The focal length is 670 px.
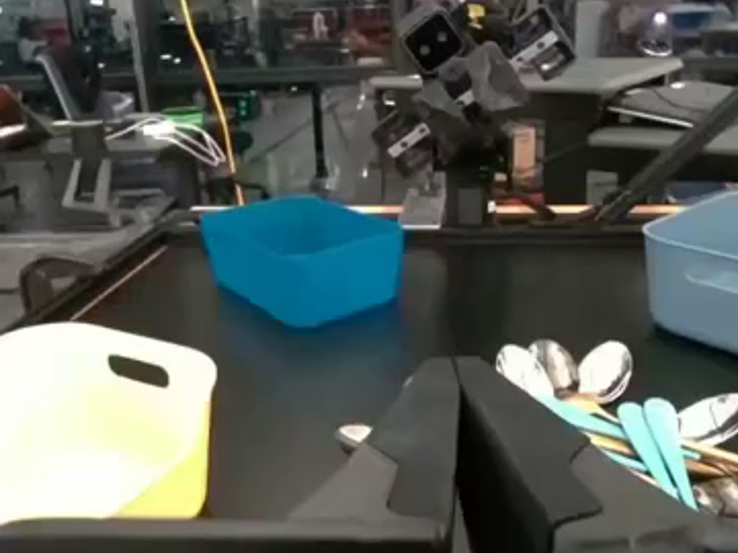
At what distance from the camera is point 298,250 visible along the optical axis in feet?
2.379

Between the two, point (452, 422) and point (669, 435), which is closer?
point (452, 422)

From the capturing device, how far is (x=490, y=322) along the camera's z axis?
0.544 meters

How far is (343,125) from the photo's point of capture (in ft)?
11.272

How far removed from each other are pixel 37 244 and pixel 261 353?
356.6 cm

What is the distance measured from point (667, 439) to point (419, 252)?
38.6 cm

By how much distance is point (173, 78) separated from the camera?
3.422m

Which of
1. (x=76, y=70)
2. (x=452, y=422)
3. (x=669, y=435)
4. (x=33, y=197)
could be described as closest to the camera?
(x=452, y=422)

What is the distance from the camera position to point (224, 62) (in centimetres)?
347.2

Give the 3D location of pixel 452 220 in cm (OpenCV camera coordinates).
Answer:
(9.5, -6.4, 75.6)

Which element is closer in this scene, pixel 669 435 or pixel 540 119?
pixel 669 435

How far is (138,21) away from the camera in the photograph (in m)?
3.256

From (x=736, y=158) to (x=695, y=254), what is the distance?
1.838 ft

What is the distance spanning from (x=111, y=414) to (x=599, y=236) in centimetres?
53.4

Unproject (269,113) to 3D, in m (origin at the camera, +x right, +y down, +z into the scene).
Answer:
(-0.517, -0.851, 3.467)

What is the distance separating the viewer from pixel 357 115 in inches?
134.34

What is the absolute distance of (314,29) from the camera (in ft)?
11.128

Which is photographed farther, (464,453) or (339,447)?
(339,447)

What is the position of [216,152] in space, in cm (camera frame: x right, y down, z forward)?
(-51.8, -42.2, 226.7)

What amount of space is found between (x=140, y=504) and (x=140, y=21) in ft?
11.239

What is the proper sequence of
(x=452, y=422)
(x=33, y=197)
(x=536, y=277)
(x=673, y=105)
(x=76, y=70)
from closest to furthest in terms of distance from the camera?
1. (x=452, y=422)
2. (x=536, y=277)
3. (x=673, y=105)
4. (x=76, y=70)
5. (x=33, y=197)

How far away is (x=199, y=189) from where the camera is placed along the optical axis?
7.898 ft

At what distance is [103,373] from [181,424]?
2.51 inches
